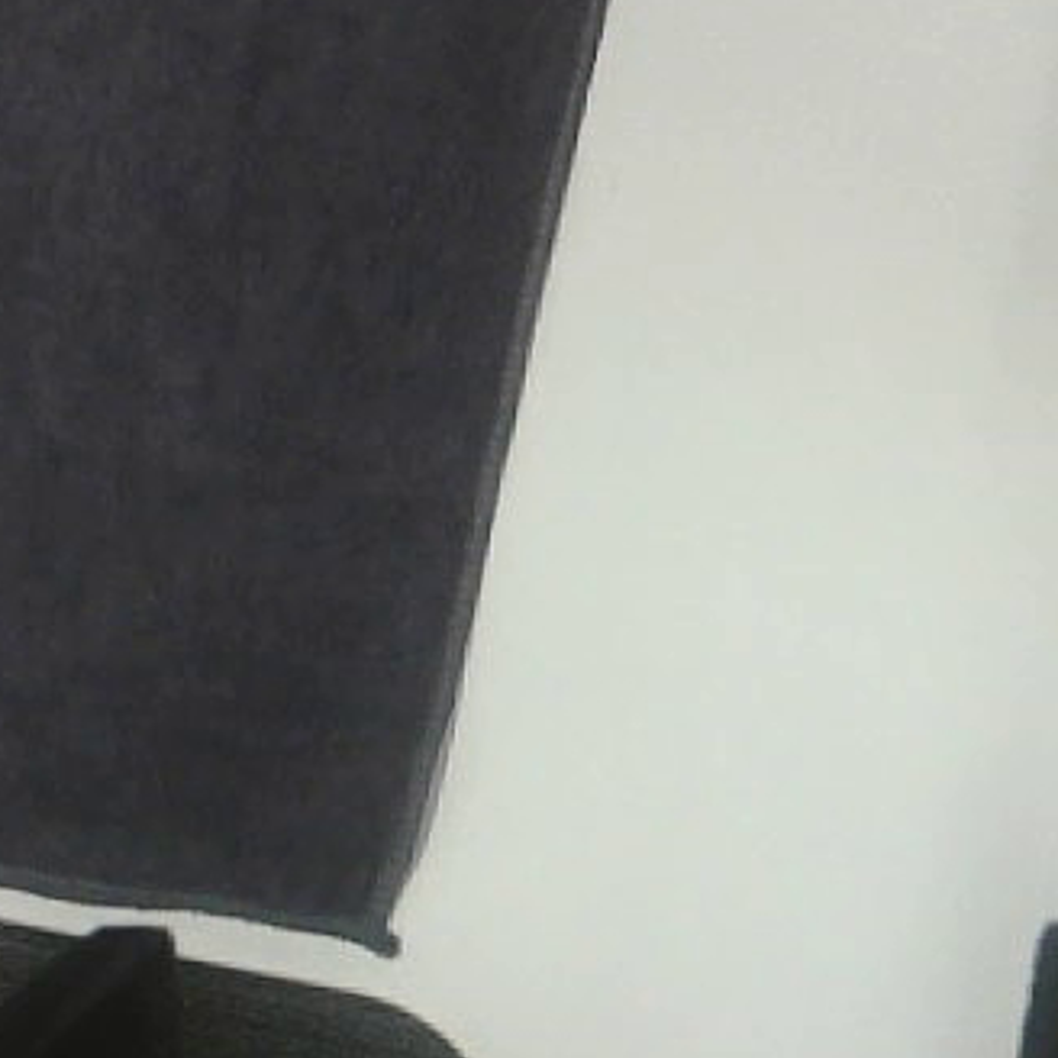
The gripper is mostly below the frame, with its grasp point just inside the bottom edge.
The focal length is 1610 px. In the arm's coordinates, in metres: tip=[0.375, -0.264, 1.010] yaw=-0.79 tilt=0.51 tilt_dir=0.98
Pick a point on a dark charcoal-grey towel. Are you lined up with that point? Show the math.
Dark charcoal-grey towel: pixel (56, 266)
Spot straight below the gripper: (689, 901)
Gap right in the image ≈ -0.173 m
Gap up in the image ≈ 0.168 m
Image right, in the arm's axes = (cos(yaw), sin(yaw)) = (cos(-0.79), sin(-0.79)) = (0.704, -0.710)
Image up, in the arm's axes = (-sin(yaw), cos(yaw)) = (0.710, 0.704)
Move = gap right × image right + gap up × image up = -0.173 × (0.704, -0.710) + 0.168 × (0.710, 0.704) = (-0.003, 0.241) m
Goal = tip + move = (0.375, -0.264) + (-0.003, 0.241) = (0.372, -0.023) m
Length of the move = √((-0.003)² + 0.241²) = 0.241 m
Lined up (within 0.02 m)? 0.241 ≥ 0.02, so no
